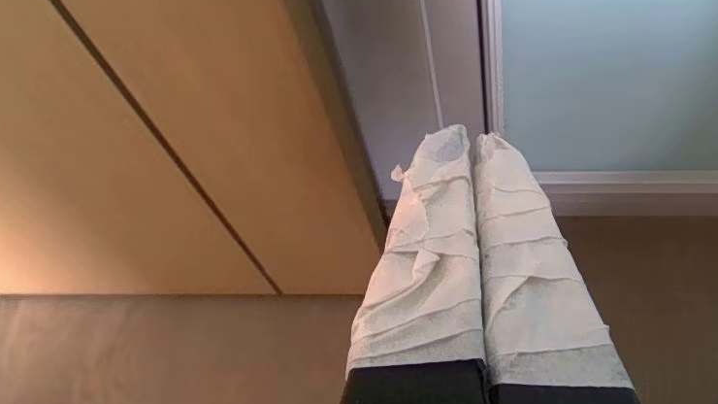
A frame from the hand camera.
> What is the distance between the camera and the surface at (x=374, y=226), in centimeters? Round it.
72 centimeters
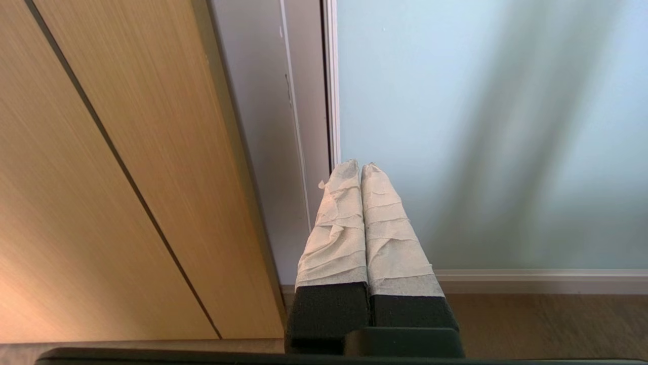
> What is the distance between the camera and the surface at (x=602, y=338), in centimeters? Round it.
79 centimeters
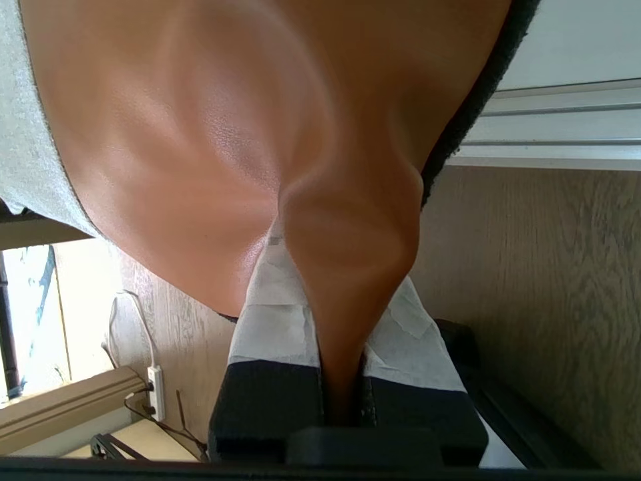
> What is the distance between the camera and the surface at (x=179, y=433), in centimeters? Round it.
168 centimeters
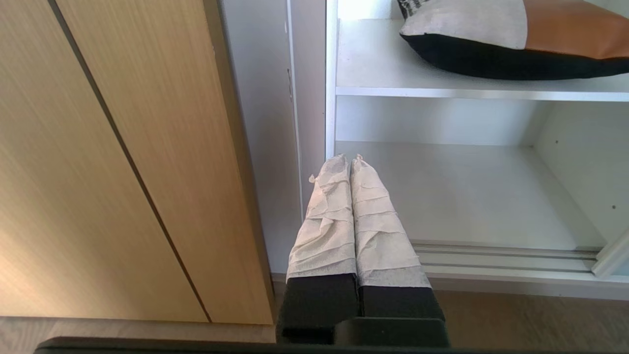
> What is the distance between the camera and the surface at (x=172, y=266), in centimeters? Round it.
65 centimeters
